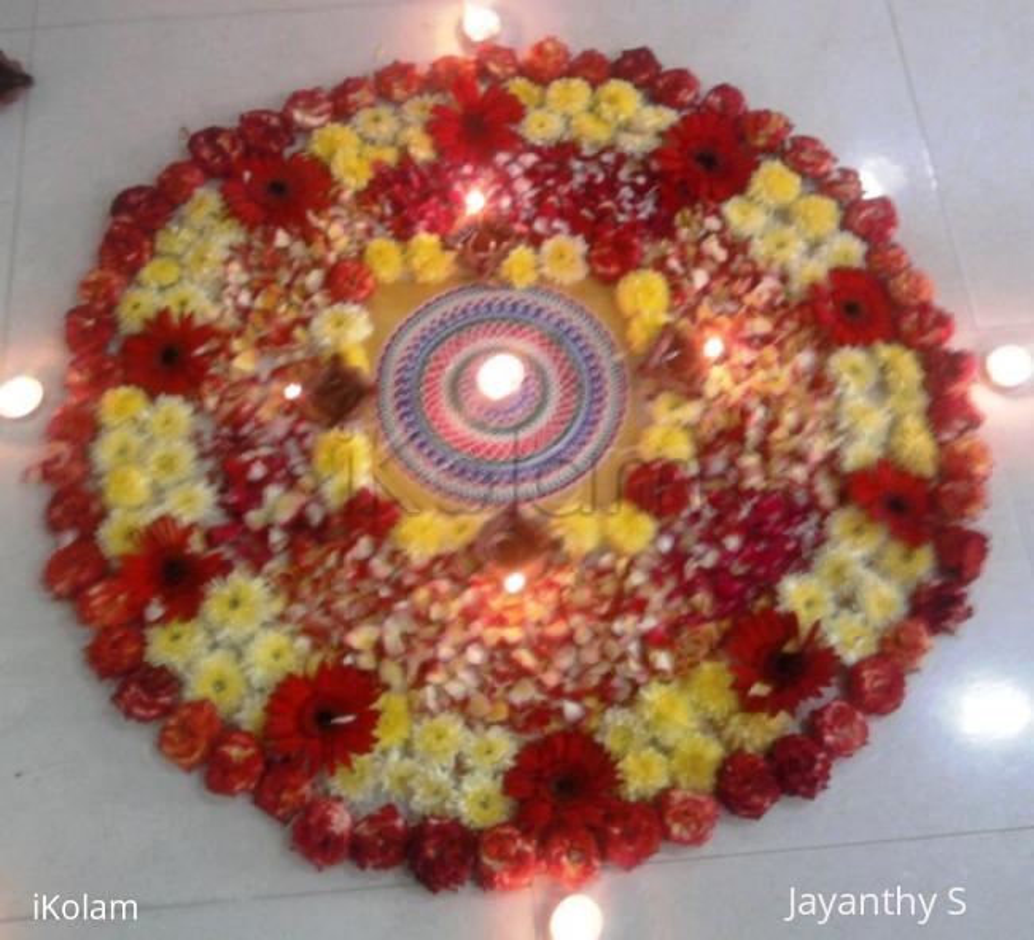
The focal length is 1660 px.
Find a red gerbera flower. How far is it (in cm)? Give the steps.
Position in the image: (323, 716)
Opposite edges: (266, 738), (380, 691)
Size in pixels = sqrt((380 - 266)^2 + (738 - 691)^2) = 123 px
Real size: about 8.9 cm
Distance = focal length * real size / size in pixels = 1660 * 8.9 / 123 = 120.1 cm
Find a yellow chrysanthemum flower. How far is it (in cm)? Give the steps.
Position in the image: (237, 605)
Opposite edges: (206, 621), (269, 592)
Size in pixels = sqrt((269 - 206)^2 + (621 - 592)^2) = 69 px
Real size: about 5.1 cm
Distance = focal length * real size / size in pixels = 1660 * 5.1 / 69 = 122.7 cm
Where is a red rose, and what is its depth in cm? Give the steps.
Position in the image: (190, 734)
Opposite edges: (174, 762), (209, 702)
Size in pixels = sqrt((209 - 174)^2 + (762 - 702)^2) = 69 px
Real size: about 5.0 cm
Distance = focal length * real size / size in pixels = 1660 * 5.0 / 69 = 120.3 cm
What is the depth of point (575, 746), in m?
1.178
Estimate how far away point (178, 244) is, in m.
1.339
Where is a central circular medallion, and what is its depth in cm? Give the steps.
Position in the image: (501, 393)
Opposite edges: (377, 406), (625, 384)
Size in pixels = sqrt((625 - 377)^2 + (406 - 384)^2) = 249 px
Real size: about 19.5 cm
Distance = focal length * real size / size in pixels = 1660 * 19.5 / 249 = 130.0 cm
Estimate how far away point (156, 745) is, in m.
1.204
